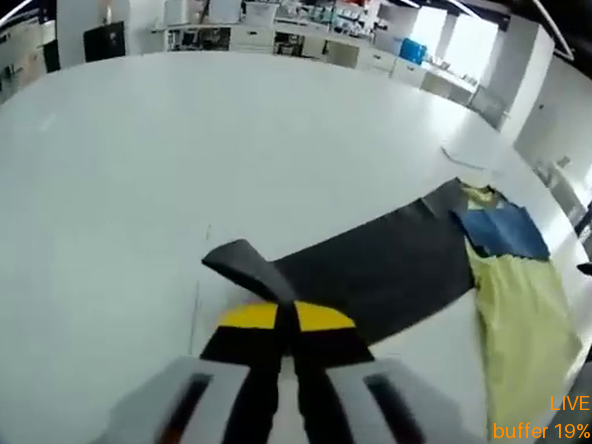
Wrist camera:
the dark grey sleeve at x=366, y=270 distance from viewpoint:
9.1 inches
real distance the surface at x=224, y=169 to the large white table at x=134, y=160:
5.0 inches
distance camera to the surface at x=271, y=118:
15.4 inches
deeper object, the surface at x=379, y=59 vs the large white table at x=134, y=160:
the surface at x=379, y=59
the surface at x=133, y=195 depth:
9.1 inches
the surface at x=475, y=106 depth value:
83.7 inches
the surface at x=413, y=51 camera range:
76.5 inches
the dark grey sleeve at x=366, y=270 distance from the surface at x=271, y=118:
11.7 inches
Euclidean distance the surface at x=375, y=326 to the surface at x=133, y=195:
11.2 inches
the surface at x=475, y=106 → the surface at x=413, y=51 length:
41.0 inches
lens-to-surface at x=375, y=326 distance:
7.7 inches
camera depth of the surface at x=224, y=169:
11.3 inches
